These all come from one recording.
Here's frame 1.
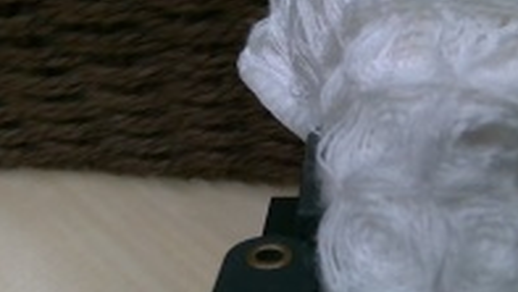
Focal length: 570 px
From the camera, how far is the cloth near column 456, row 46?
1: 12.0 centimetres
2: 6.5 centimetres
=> 2
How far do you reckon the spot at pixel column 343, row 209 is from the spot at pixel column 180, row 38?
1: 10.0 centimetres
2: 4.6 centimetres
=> 1
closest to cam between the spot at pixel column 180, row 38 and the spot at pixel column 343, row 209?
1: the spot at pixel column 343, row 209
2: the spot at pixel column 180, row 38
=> 1
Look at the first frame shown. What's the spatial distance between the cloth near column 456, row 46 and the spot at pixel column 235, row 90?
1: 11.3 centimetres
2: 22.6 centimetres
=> 1
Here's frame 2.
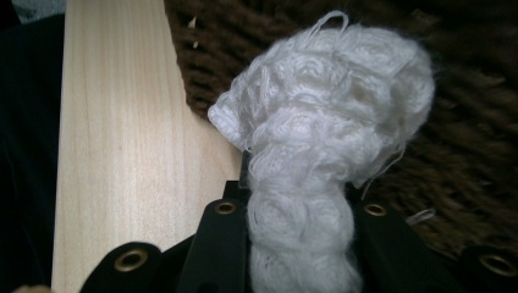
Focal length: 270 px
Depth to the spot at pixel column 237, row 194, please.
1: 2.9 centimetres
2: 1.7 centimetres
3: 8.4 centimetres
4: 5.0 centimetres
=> 3
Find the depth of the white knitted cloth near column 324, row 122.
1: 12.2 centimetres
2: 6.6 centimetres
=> 2
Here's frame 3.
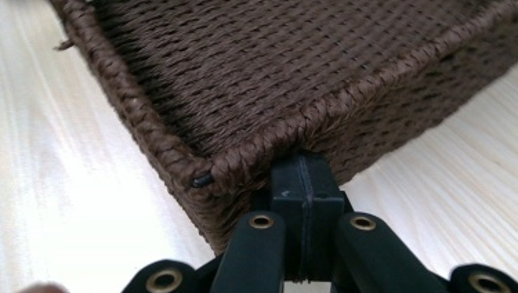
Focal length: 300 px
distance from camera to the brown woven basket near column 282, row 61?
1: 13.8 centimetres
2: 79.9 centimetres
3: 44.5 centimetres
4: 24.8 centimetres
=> 4
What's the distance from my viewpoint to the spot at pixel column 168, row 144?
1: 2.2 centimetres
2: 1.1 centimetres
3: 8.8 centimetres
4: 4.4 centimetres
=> 3
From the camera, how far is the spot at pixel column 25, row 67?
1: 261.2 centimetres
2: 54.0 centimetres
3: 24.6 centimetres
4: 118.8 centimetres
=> 3
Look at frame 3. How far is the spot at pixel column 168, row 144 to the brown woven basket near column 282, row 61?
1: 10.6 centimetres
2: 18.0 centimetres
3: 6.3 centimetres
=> 2
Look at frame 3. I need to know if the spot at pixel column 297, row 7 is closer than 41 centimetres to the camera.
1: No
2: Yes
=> 2
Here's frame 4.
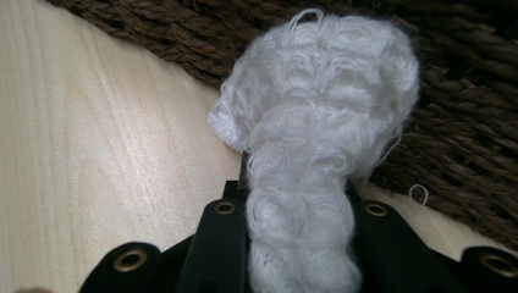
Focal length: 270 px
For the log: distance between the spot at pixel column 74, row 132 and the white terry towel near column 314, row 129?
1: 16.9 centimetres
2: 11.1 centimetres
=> 2
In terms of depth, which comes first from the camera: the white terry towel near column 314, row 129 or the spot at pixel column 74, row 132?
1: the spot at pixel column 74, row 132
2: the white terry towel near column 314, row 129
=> 2
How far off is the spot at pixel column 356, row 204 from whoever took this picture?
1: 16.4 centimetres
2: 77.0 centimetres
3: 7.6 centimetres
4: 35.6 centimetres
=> 3
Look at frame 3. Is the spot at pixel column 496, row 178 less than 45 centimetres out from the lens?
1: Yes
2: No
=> 1
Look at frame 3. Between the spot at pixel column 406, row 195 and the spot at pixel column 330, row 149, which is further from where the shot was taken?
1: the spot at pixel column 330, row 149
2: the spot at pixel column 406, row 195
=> 2
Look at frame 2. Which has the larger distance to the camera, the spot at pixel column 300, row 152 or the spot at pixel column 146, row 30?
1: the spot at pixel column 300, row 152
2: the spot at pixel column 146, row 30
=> 2
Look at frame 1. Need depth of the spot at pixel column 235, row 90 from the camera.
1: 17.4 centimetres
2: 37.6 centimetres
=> 1
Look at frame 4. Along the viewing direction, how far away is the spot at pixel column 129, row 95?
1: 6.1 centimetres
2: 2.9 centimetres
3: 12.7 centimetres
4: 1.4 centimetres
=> 3
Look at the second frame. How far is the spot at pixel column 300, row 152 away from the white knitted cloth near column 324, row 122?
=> 1.0 centimetres
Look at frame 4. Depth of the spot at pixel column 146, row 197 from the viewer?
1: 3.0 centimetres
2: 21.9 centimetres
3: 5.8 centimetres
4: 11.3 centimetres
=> 4
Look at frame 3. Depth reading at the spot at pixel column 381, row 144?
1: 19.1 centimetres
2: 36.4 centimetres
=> 1
